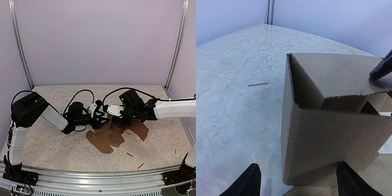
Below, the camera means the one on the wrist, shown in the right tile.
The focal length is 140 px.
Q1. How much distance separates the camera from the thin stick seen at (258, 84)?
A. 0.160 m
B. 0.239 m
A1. B. 0.239 m

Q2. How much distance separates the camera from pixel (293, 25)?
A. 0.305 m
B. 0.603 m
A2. B. 0.603 m

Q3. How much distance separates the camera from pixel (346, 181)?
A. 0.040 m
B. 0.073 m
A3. B. 0.073 m

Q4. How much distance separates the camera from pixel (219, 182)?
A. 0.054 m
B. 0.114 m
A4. B. 0.114 m

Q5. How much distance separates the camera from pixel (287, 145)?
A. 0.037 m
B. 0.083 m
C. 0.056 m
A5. B. 0.083 m

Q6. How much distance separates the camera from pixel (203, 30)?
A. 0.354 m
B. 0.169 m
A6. A. 0.354 m

